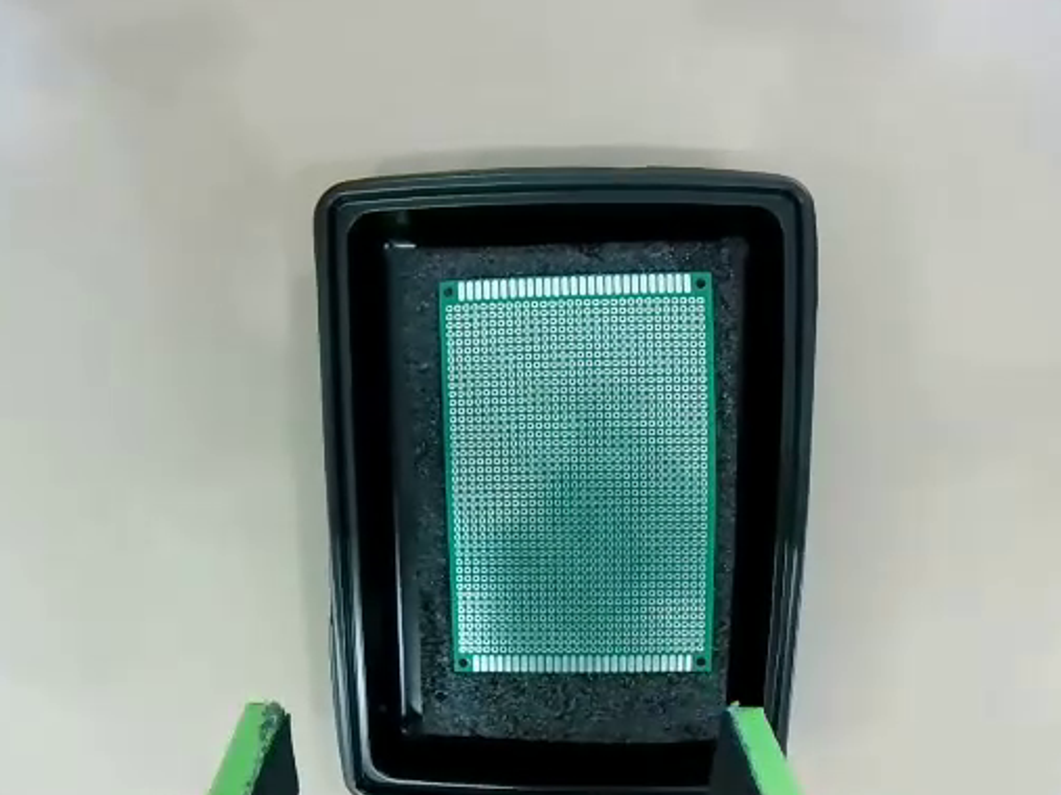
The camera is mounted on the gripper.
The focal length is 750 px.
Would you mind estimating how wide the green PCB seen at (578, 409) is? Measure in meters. Something like 0.078 m.
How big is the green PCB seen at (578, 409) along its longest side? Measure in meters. Around 0.119 m long.
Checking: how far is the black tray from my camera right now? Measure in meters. 0.235 m, roughly.
